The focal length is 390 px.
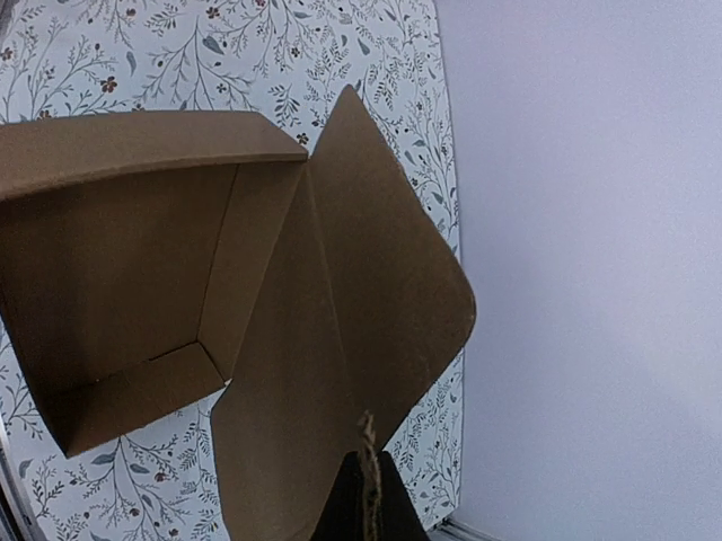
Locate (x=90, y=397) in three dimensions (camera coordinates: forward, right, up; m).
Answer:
(0.268, -0.240, -0.114)

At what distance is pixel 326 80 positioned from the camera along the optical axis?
494 millimetres

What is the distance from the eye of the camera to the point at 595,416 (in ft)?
1.65

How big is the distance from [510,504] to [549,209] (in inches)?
21.87

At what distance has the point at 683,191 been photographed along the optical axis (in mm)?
392

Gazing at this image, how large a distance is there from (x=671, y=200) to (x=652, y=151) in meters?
0.07

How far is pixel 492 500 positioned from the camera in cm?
64.6

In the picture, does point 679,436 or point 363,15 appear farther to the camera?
point 363,15

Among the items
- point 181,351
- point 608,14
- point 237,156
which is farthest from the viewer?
point 608,14

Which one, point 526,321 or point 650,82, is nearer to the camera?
point 650,82

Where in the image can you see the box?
(147, 271)

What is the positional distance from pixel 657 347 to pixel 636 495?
0.25m

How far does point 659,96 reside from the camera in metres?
0.40

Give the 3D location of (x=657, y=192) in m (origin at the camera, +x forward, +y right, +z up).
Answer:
(0.422, 0.412, 0.106)

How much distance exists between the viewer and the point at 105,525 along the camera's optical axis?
292 mm

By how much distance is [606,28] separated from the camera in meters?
0.43

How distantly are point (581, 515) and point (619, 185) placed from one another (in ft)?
1.82

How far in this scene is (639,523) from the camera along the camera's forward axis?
42.0 cm
